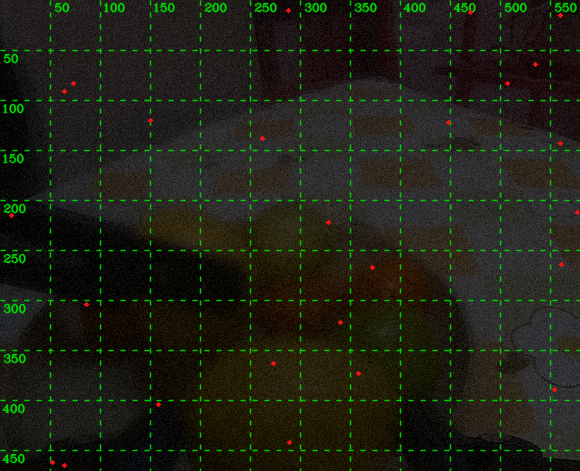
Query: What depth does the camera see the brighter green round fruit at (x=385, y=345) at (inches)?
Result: Estimated at 7.5 in.
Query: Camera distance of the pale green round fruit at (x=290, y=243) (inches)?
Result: Looks like 10.3 in.
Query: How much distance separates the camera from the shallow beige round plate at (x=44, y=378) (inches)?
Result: 9.1 in from the camera.
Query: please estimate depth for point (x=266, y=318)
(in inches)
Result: It's about 9.2 in away.
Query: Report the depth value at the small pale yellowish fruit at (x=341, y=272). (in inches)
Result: That's 10.2 in.
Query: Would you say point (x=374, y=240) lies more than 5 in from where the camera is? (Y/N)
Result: Y
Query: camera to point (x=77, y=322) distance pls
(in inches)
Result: About 10.5 in.
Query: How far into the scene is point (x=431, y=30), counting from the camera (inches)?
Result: Roughly 31.9 in from the viewpoint.
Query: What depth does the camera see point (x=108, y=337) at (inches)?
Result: About 9.9 in from the camera.
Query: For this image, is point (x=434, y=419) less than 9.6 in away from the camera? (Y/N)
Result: Y
